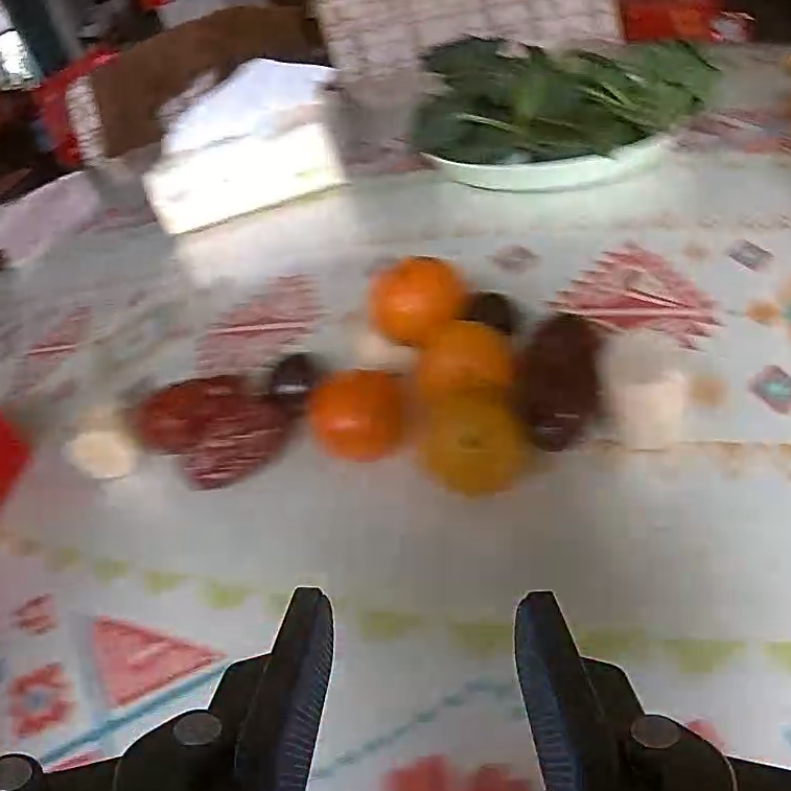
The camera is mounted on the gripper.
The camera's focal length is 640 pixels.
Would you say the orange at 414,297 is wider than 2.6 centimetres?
Yep.
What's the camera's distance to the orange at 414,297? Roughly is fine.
Around 23 centimetres.
